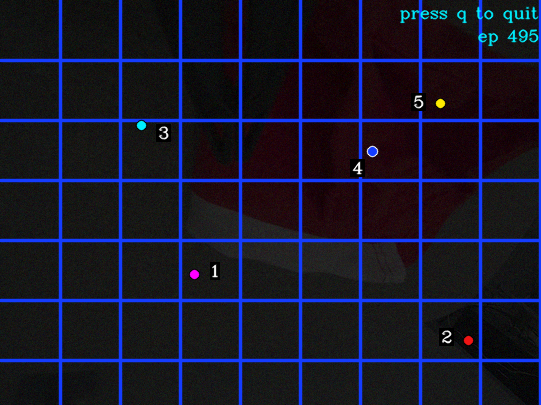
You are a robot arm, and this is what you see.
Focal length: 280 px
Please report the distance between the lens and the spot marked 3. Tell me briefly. Approximately 13.1cm.
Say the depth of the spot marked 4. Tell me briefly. 14.0cm from the camera.
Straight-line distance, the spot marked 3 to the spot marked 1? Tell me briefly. Approximately 11.3cm.
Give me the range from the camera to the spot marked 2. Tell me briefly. About 132.7cm.
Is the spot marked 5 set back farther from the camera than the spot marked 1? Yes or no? no
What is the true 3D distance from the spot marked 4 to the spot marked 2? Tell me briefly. About 156.2cm apart.
